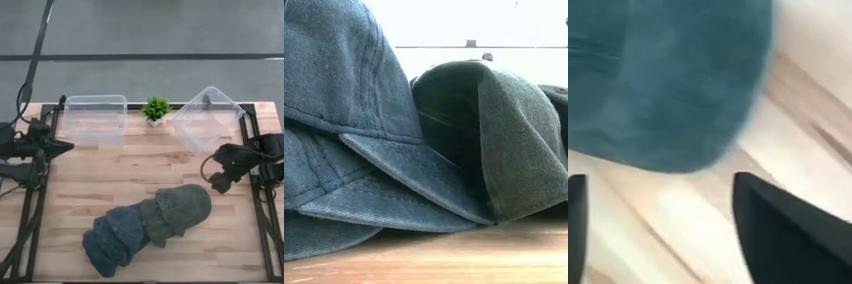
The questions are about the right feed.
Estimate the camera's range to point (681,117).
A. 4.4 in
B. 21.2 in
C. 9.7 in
C
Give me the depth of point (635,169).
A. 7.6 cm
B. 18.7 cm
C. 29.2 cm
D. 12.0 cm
C
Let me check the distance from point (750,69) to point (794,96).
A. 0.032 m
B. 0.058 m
A
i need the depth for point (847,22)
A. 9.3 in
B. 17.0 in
A
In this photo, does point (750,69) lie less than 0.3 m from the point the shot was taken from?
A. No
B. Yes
B
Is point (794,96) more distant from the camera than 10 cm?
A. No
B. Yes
B
